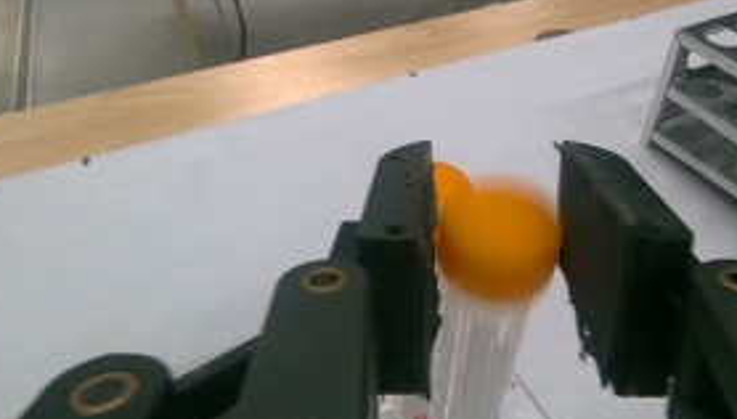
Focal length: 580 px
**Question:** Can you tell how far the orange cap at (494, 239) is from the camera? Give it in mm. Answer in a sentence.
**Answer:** In camera coordinates, the orange cap at (494, 239) has a depth of 94 mm.

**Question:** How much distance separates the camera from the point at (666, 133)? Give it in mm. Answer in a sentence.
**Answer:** The point at (666, 133) appears at a camera distance of 298 mm.

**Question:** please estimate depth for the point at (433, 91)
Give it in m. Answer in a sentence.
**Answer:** The point at (433, 91) appears at a camera distance of 0.365 m.

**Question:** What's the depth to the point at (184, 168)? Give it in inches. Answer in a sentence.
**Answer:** The point at (184, 168) lies at roughly 12.6 in from the camera.

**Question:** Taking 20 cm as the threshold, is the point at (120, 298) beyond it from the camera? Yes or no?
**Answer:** Yes

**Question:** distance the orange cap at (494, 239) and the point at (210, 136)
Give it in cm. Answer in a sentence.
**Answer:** A straight line from the orange cap at (494, 239) to the point at (210, 136) would be 27.4 cm long.

